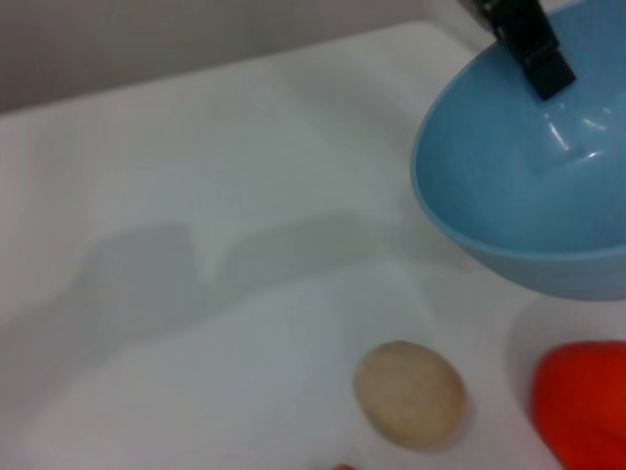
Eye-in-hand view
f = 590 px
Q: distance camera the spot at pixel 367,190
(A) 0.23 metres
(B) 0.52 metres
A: (B)
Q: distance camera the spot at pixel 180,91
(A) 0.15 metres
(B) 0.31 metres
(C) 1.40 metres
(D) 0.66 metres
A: (D)
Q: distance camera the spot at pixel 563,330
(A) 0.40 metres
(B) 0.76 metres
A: (A)
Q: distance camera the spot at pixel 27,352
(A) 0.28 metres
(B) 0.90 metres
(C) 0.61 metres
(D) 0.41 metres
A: (D)
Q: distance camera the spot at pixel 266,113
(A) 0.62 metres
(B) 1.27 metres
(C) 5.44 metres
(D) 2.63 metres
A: (A)
